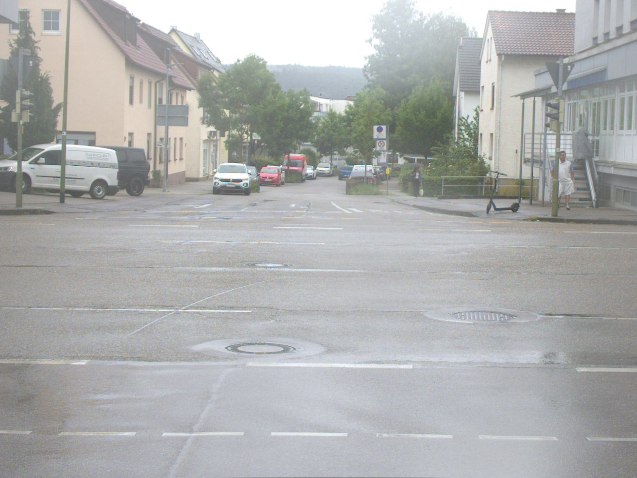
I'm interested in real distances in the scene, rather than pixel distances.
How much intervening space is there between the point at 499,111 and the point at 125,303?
6364 cm

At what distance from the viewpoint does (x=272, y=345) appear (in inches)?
545

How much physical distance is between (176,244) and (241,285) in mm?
5857

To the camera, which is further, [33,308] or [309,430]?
[33,308]

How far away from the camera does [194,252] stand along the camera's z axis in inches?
894

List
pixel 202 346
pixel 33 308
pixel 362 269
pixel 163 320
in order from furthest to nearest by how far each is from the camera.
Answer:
pixel 362 269 → pixel 33 308 → pixel 163 320 → pixel 202 346

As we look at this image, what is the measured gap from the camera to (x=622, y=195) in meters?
43.3

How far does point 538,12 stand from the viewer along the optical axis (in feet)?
254

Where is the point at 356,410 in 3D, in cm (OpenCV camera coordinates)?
(29, 128, 1026)

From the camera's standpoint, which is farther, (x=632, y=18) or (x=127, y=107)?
(x=127, y=107)

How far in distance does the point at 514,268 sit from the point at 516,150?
5386 centimetres

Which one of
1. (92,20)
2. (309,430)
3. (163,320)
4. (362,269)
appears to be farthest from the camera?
(92,20)

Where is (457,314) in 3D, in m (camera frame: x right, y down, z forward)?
(1.62, 0.88, 15.90)

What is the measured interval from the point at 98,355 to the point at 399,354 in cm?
291

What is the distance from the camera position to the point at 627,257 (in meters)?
22.9

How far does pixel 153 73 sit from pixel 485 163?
18.9 meters

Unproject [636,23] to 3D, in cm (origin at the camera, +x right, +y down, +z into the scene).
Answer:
(959, -645, 4103)

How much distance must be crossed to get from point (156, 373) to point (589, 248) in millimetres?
13828

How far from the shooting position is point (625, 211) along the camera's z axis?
36.3 metres

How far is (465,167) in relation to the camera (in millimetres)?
77891

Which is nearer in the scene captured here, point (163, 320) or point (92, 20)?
point (163, 320)

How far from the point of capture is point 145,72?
6798 cm

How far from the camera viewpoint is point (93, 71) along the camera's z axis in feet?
216
